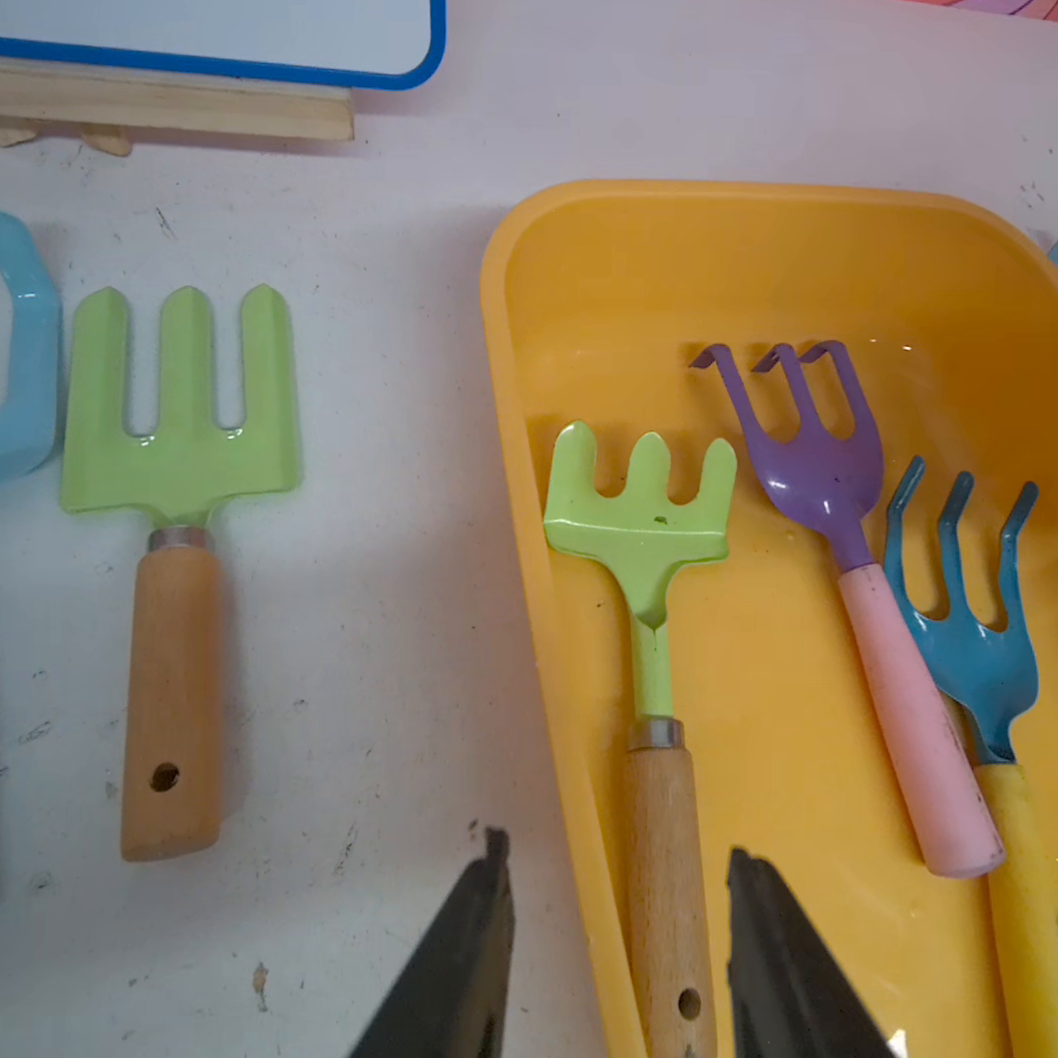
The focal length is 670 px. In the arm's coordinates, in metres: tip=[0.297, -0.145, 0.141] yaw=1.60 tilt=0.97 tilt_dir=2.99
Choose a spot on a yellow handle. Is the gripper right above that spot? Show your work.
Yellow handle: at (1049, 1021)
Where the gripper would land: (508, 895)
Offset right in the picture ~ 0.173 m
Offset up in the picture ~ -0.034 m
Picture right, in the arm's axes = (cos(yaw), sin(yaw)) = (cos(1.60), sin(1.60)) = (-0.029, 1.000)
Picture up, in the arm's axes = (-sin(yaw), cos(yaw)) = (-1.000, -0.029)
Move = offset right * picture right + offset up * picture up = 0.173 * (-0.029, 1.000) + (-0.034) * (-1.000, -0.029) = (0.029, 0.174) m
Goal = tip + move = (0.297, -0.145) + (0.029, 0.174) = (0.326, 0.029) m
Length of the move = sqrt(0.029**2 + 0.174**2) = 0.176 m
Lined up (within 0.02 m)? 0.176 >= 0.02, so no
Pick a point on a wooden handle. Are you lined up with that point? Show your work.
Wooden handle: at (173, 724)
Where the gripper would land: (508, 895)
Offset right in the picture ~ -0.095 m
Offset up in the picture ~ 0.038 m
Picture right, in the arm's axes = (cos(yaw), sin(yaw)) = (cos(1.60), sin(1.60)) = (-0.029, 1.000)
Picture up, in the arm's axes = (-sin(yaw), cos(yaw)) = (-1.000, -0.029)
Move = offset right * picture right + offset up * picture up = -0.095 * (-0.029, 1.000) + 0.038 * (-1.000, -0.029) = (-0.035, -0.096) m
Goal = tip + move = (0.297, -0.145) + (-0.035, -0.096) = (0.262, -0.241) m
Length of the move = sqrt((-0.035)**2 + (-0.096)**2) = 0.102 m
Lined up (within 0.02 m)? 0.102 >= 0.02, so no
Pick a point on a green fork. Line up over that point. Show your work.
Green fork: at (635, 533)
Where the gripper would land: (508, 895)
Offset right in the picture ~ 0.038 m
Offset up in the picture ~ 0.112 m
Picture right, in the arm's axes = (cos(yaw), sin(yaw)) = (cos(1.60), sin(1.60)) = (-0.029, 1.000)
Picture up, in the arm's axes = (-sin(yaw), cos(yaw)) = (-1.000, -0.029)
Move = offset right * picture right + offset up * picture up = 0.038 * (-0.029, 1.000) + 0.112 * (-1.000, -0.029) = (-0.113, 0.035) m
Goal = tip + move = (0.297, -0.145) + (-0.113, 0.035) = (0.184, -0.110) m
Length of the move = sqrt((-0.113)**2 + 0.035**2) = 0.118 m
Lined up already (within 0.02 m)? 0.118 >= 0.02, so no
